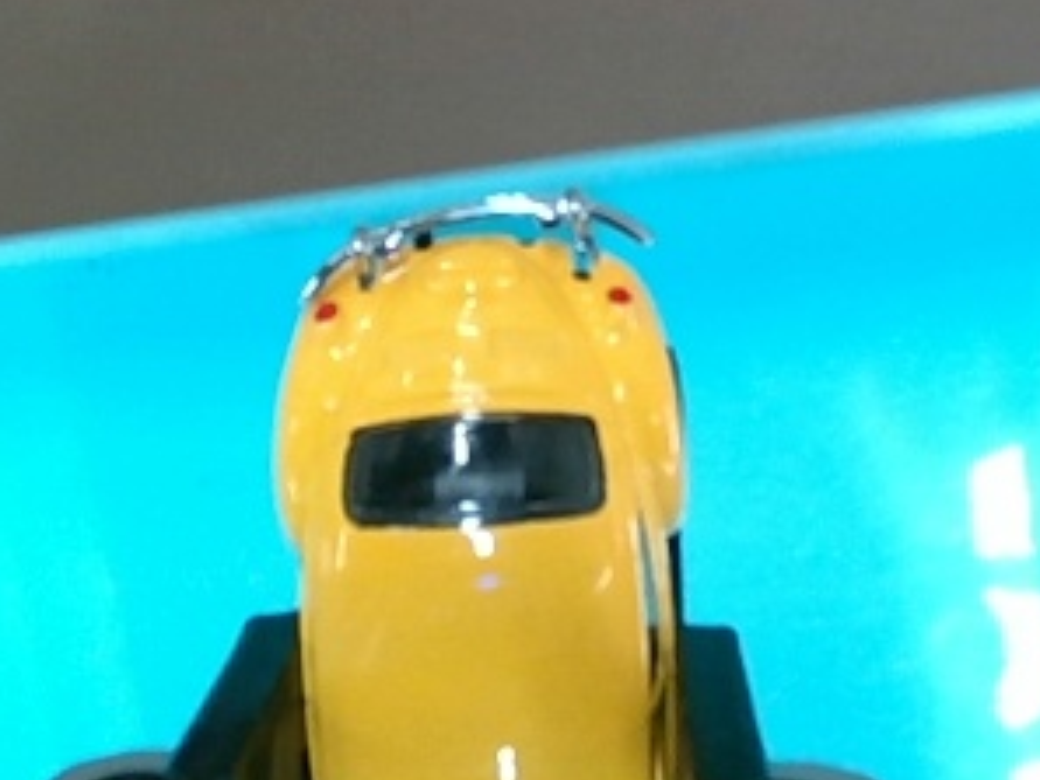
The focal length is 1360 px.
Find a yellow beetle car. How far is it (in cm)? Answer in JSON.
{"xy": [484, 484], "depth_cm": 14.4}
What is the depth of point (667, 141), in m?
0.291
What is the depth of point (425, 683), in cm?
14.2
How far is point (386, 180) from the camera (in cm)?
30.0
